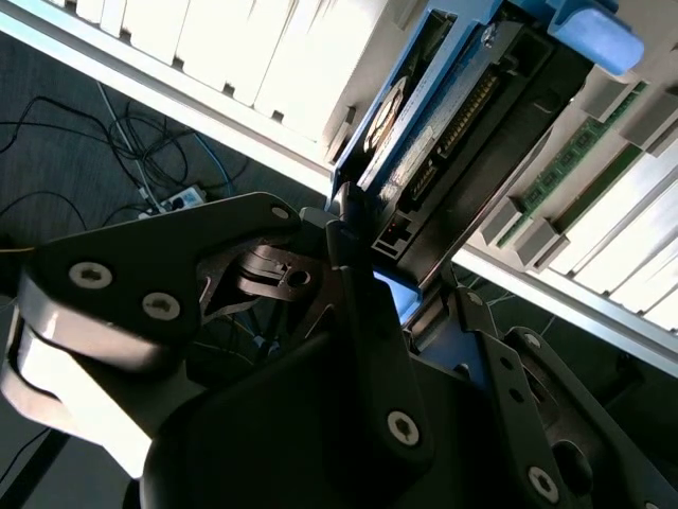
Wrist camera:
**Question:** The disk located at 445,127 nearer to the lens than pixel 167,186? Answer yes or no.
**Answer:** Yes.

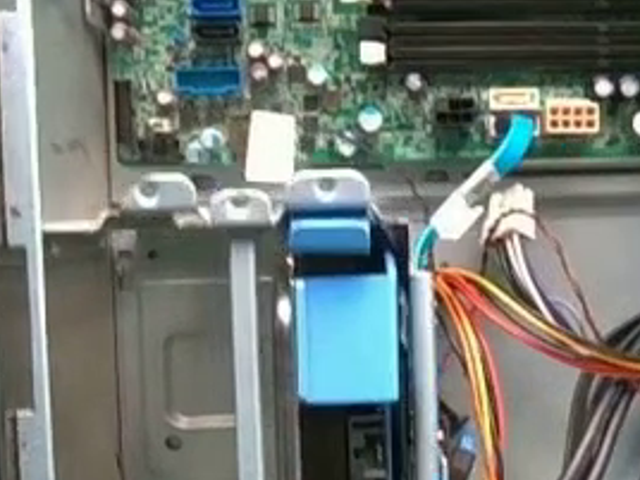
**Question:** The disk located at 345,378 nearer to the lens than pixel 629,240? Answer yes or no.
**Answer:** Yes.

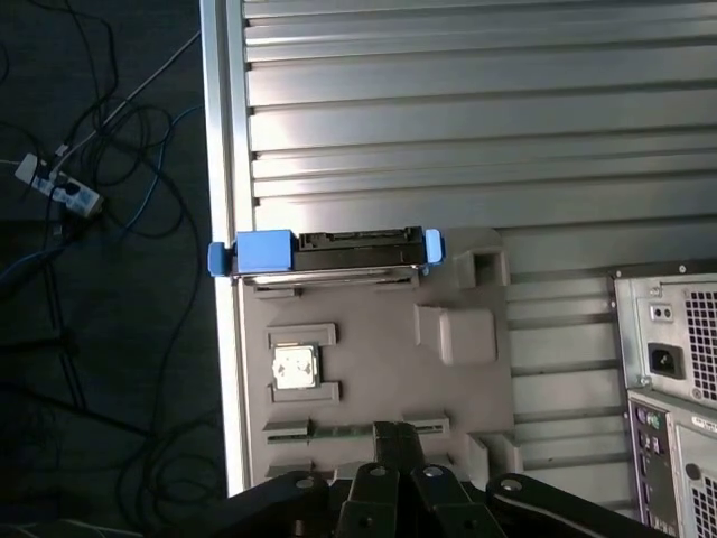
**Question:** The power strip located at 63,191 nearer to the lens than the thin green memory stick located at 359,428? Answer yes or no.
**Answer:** No.

